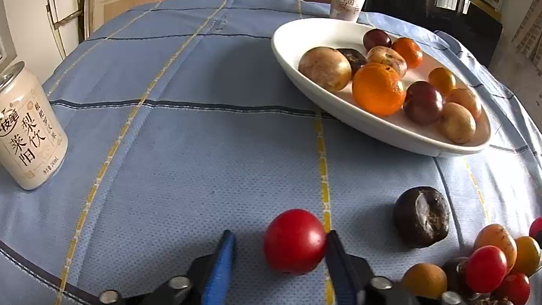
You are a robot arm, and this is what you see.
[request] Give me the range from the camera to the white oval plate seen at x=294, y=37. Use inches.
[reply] 9.5 in.
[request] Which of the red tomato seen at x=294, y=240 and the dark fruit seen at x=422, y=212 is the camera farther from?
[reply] The dark fruit.
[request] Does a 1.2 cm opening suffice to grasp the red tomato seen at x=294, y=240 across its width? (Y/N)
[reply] N.
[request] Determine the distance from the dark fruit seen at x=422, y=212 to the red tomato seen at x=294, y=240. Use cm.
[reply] 8.3 cm.
